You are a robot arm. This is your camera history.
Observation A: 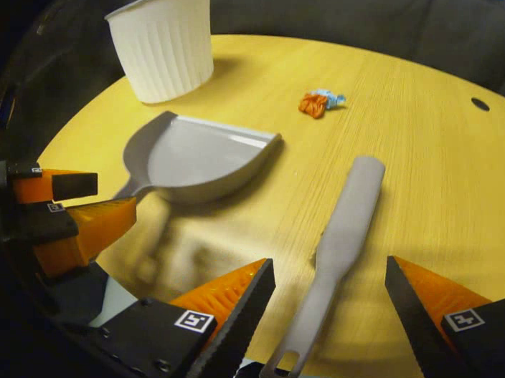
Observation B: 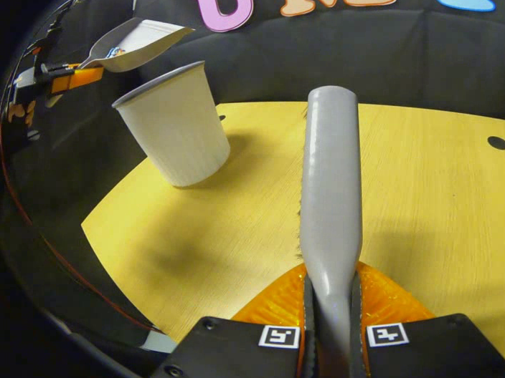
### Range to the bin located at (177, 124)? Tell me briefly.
Roughly 352 millimeters.

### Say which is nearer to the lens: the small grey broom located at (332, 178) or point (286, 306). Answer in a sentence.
Point (286, 306) is in front.

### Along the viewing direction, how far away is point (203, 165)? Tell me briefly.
420 millimeters from the camera.

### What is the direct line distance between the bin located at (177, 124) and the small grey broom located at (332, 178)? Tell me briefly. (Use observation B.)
About 306 millimeters apart.

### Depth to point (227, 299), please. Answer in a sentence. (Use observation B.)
It's about 242 millimeters away.

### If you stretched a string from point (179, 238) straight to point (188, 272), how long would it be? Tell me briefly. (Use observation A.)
About 40 millimeters.

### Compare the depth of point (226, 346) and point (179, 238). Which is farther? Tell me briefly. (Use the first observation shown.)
Farther: point (179, 238)

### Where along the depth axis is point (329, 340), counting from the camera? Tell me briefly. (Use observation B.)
Looks like 87 millimeters.

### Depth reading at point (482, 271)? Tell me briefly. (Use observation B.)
Approximately 143 millimeters.

